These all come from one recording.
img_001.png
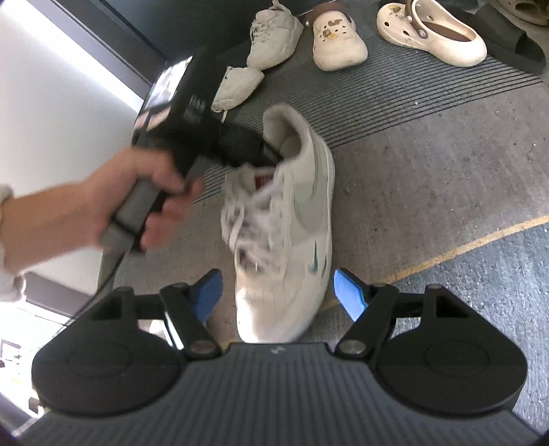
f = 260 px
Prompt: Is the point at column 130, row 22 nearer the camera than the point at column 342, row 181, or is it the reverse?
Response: point at column 342, row 181

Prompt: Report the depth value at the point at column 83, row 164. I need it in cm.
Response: 55.8

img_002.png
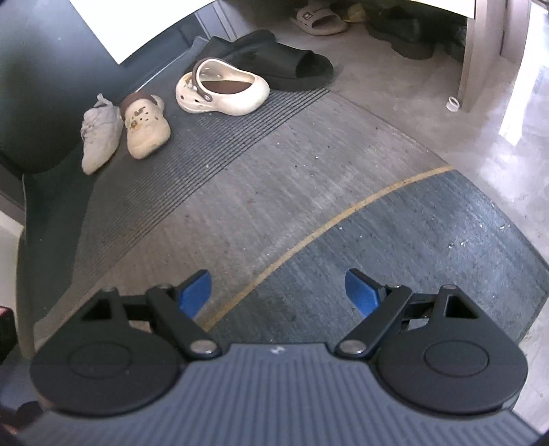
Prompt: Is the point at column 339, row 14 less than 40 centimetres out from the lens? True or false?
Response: false

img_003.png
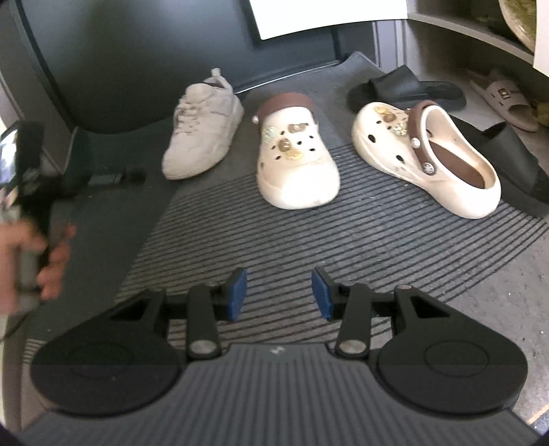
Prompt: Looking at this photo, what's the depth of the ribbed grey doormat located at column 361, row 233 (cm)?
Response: 29.6

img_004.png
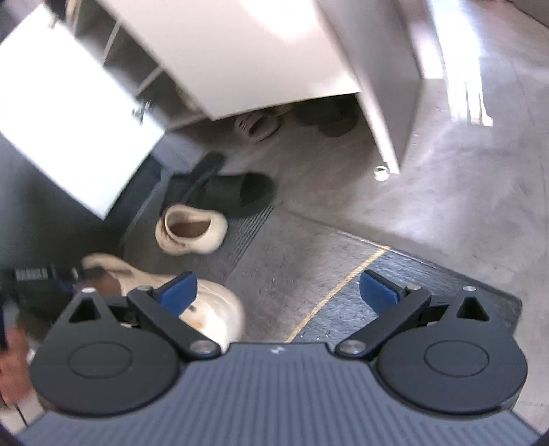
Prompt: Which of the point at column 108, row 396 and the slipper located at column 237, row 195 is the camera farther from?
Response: slipper located at column 237, row 195

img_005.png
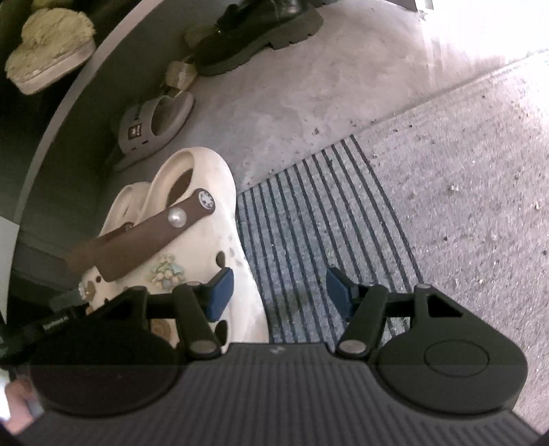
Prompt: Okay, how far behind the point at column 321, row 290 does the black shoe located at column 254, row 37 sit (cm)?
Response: 15.4

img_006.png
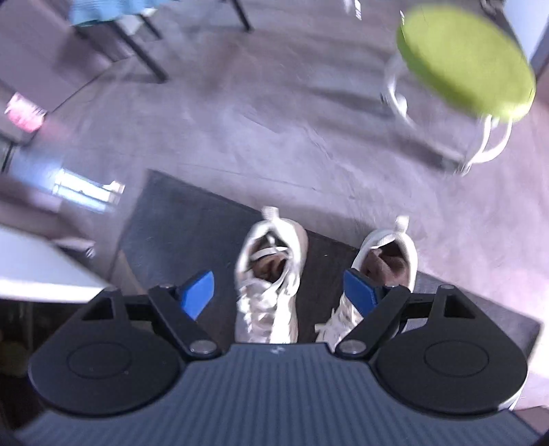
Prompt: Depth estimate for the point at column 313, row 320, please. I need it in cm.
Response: 37.2

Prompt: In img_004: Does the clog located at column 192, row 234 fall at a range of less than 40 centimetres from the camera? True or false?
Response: false

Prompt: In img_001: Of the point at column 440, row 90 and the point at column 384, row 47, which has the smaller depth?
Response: point at column 440, row 90

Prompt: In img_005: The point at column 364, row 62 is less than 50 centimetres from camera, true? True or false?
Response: true

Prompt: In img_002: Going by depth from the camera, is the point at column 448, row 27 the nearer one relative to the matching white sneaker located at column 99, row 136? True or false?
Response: true

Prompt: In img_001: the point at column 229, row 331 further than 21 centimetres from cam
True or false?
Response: true

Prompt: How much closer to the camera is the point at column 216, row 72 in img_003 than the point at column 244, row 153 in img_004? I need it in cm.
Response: 31.9

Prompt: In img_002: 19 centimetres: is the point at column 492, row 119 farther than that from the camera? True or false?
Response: true

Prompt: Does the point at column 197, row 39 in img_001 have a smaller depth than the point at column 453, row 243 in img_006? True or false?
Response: false

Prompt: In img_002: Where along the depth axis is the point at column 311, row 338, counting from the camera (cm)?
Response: 26.4

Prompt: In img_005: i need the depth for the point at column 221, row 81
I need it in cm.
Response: 35.8

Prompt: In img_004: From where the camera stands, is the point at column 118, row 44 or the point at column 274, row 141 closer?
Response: point at column 118, row 44

